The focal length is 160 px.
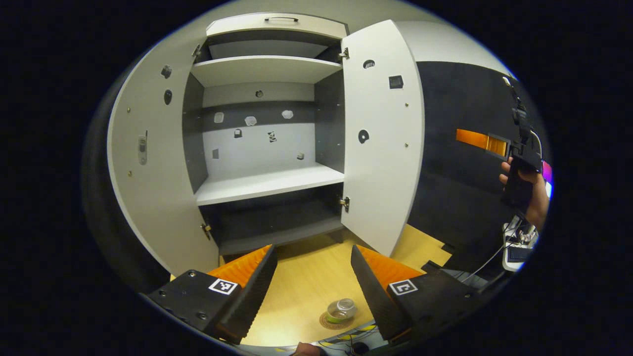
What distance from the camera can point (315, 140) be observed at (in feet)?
2.29

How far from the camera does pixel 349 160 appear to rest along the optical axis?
45.9 cm

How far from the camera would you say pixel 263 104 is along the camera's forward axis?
0.56m

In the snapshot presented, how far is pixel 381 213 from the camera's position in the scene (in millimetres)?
368

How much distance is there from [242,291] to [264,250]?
0.06 meters

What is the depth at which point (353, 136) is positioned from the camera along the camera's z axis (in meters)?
0.42

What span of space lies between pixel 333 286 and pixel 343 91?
2.314 feet

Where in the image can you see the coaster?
(326, 322)

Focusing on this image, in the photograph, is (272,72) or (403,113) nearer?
(403,113)

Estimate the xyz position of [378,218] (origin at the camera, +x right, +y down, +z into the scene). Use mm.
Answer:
(163, 111, 380)

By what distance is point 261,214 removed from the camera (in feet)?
2.00

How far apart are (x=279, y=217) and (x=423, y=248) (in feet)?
2.06

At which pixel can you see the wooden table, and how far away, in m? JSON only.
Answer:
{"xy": [306, 282], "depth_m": 0.405}

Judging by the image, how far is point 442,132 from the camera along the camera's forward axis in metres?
0.85

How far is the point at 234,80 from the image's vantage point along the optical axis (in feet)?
1.44

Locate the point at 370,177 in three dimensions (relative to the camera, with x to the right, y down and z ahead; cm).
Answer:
(14.1, -1.0, 38.7)

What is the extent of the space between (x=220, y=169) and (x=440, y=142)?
1.36 meters

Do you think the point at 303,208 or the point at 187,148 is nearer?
the point at 187,148
